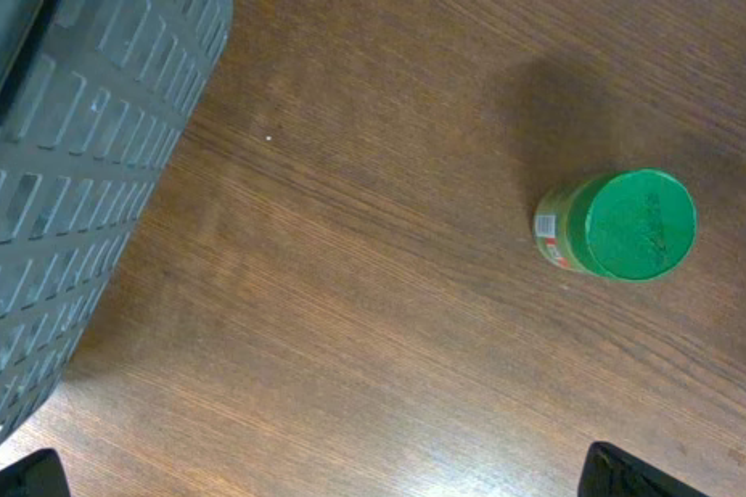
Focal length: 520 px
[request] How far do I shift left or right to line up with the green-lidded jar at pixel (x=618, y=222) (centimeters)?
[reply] Right 16.9 centimeters.
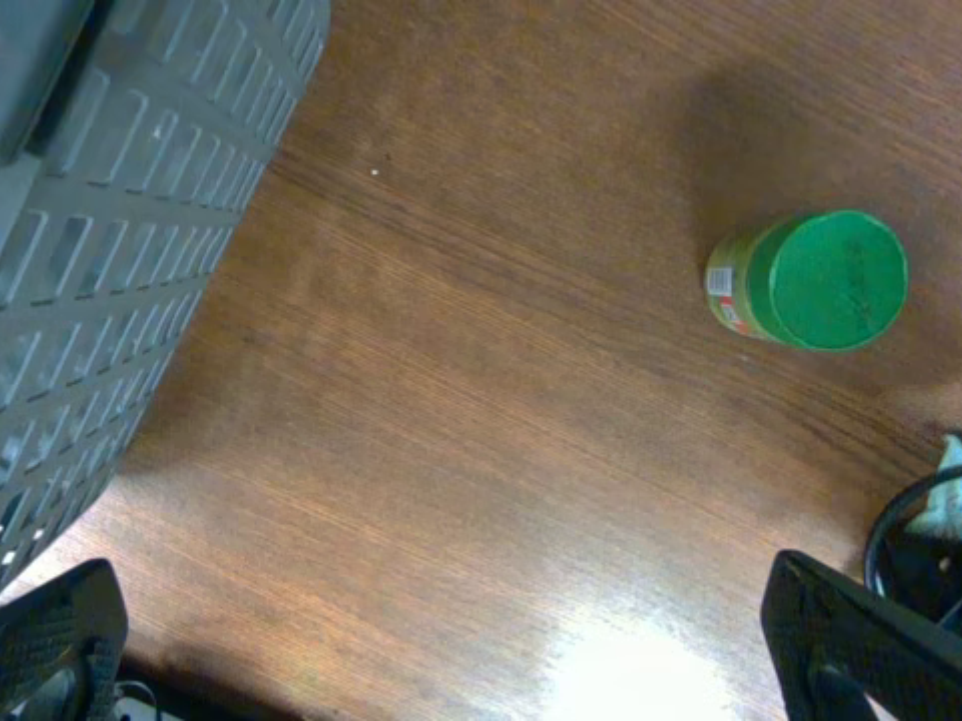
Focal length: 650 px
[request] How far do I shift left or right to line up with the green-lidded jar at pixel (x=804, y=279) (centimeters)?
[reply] Right 16.6 centimeters.
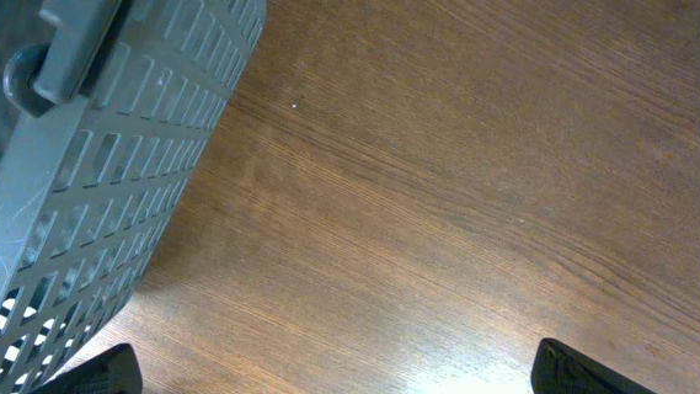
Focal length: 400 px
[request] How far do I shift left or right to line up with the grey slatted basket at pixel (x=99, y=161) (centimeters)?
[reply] Left 11.1 centimeters.
